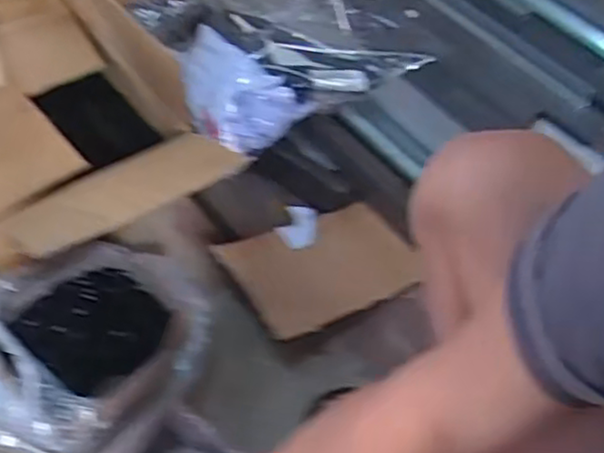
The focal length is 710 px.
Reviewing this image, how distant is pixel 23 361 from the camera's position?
675 millimetres

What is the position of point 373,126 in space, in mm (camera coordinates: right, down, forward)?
(102, -147, 1047)

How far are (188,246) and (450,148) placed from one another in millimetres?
479

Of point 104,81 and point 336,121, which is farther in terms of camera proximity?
point 336,121

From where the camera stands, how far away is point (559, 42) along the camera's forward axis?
1220 millimetres

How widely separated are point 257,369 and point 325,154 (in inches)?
13.52

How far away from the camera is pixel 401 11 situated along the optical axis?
1123mm

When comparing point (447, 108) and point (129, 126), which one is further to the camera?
point (447, 108)

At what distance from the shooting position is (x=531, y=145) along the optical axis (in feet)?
1.822

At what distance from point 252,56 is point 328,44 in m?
0.120

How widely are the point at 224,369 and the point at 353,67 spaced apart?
455 mm

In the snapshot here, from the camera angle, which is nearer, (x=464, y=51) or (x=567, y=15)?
(x=464, y=51)

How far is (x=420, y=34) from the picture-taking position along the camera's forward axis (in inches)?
41.81

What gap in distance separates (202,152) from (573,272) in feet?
1.626

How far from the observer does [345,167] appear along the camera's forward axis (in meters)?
1.049

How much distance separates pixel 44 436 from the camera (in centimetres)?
68.3

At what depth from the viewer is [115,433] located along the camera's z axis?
2.272 feet

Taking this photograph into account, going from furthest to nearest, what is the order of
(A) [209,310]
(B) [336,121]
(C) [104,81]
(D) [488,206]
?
(B) [336,121]
(C) [104,81]
(A) [209,310]
(D) [488,206]

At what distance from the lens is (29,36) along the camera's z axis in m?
0.923

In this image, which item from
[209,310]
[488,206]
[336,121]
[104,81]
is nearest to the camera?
[488,206]

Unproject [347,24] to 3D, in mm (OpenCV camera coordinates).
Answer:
(64, -290, 1009)

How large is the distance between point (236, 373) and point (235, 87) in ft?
1.231

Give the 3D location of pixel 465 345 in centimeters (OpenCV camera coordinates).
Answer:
(10.2, 7.4, 48.0)
